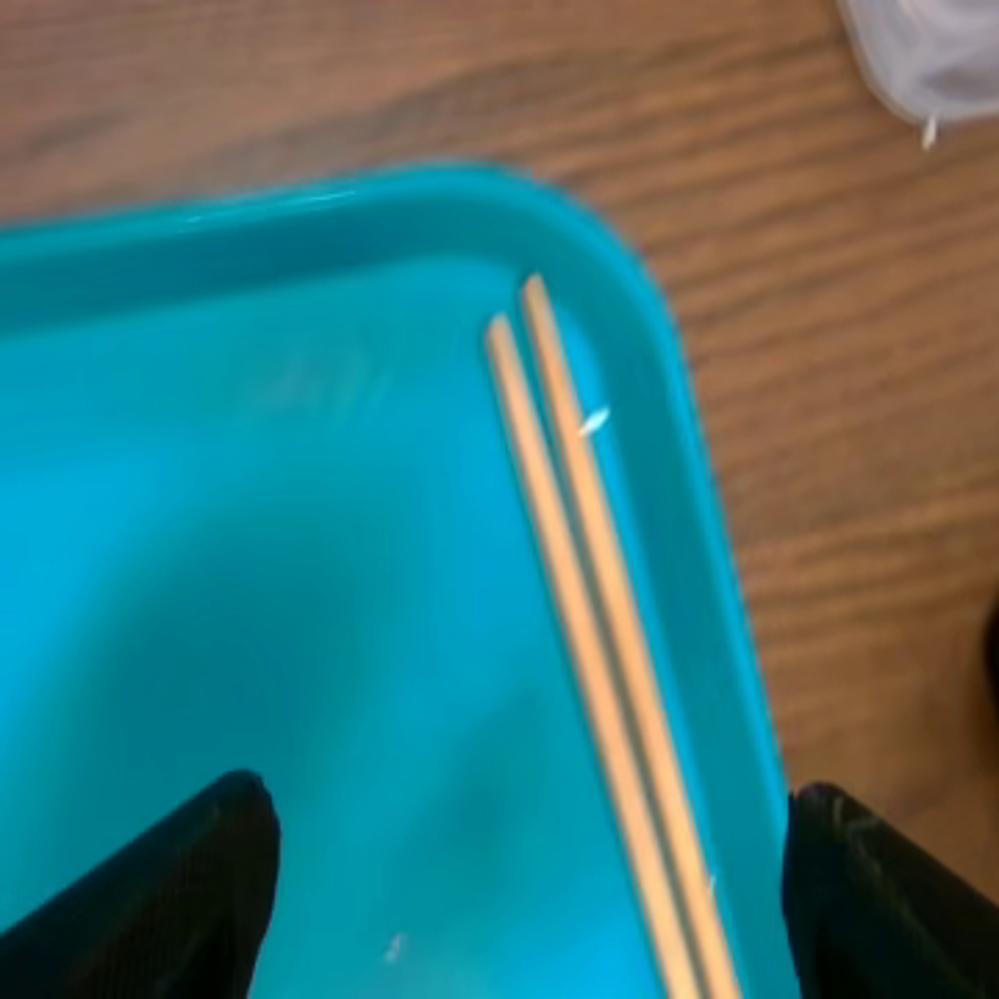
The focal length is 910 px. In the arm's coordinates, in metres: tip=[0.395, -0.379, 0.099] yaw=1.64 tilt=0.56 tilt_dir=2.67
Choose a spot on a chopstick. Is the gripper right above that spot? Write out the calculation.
Chopstick: at (506, 356)
Where the gripper would land: (382, 667)
Error right in the picture ≈ 0.025 m
Error up in the picture ≈ 0.066 m
Picture right, in the arm's axes = (cos(yaw), sin(yaw)) = (cos(1.64), sin(1.64)) = (-0.069, 0.998)
Picture up, in the arm's axes = (-sin(yaw), cos(yaw)) = (-0.998, -0.069)
Move = error right × picture right + error up × picture up = 0.025 × (-0.069, 0.998) + 0.066 × (-0.998, -0.069) = (-0.068, 0.020) m
Target = tip + move = (0.395, -0.379) + (-0.068, 0.020) = (0.327, -0.359) m
Distance to move = √((-0.068)² + 0.020²) = 0.071 m
Lined up (within 0.02 m)? 0.071 ≥ 0.02, so no
